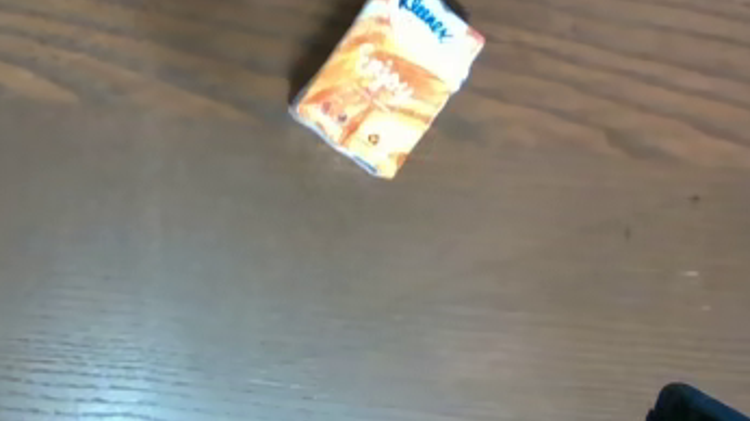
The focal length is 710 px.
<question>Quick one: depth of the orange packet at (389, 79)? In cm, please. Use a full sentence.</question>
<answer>The z-distance from the camera to the orange packet at (389, 79) is 29.0 cm.</answer>
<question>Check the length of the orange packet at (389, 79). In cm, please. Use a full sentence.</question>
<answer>The longest measurement of the orange packet at (389, 79) is around 7.6 cm.</answer>
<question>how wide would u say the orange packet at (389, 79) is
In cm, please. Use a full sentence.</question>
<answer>For the orange packet at (389, 79), the width is 5.0 cm.</answer>
